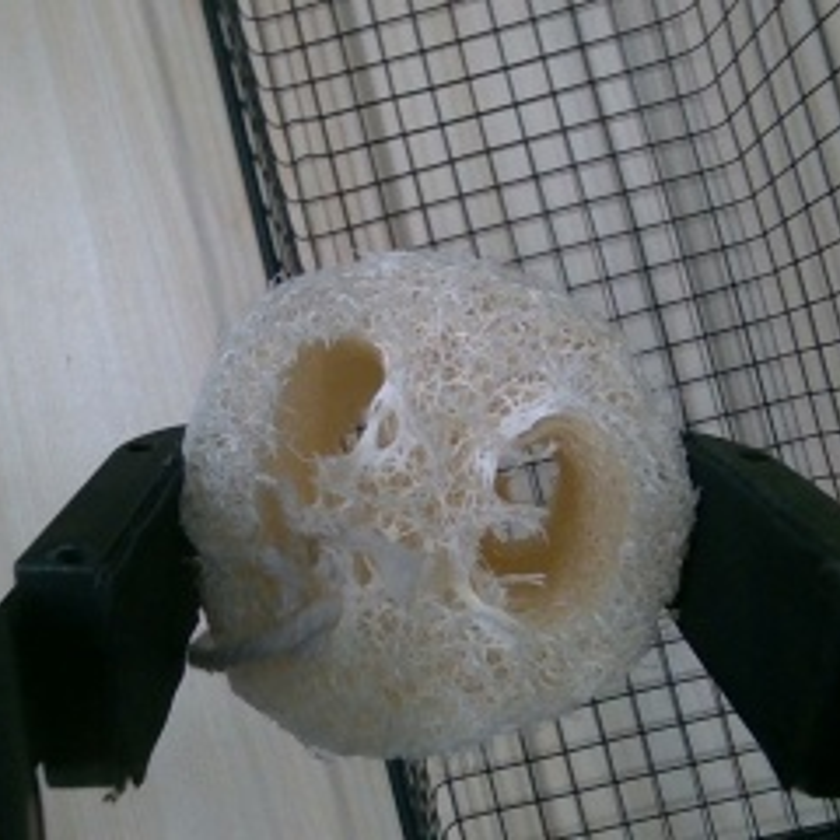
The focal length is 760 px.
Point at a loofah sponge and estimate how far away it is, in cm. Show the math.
Location: (435, 603)
Edge pixels: (183, 504), (691, 504)
Span in pixels = 691 − 183 = 508 px
Physical span ≈ 5.4 cm
Distance = focal length × physical span / span in pixels = 760 × 5.4 / 508 = 8.1 cm
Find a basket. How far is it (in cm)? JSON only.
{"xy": [652, 148], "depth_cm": 24.7}
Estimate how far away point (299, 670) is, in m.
0.08
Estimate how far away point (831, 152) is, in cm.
24.0
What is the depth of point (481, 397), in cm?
7.6
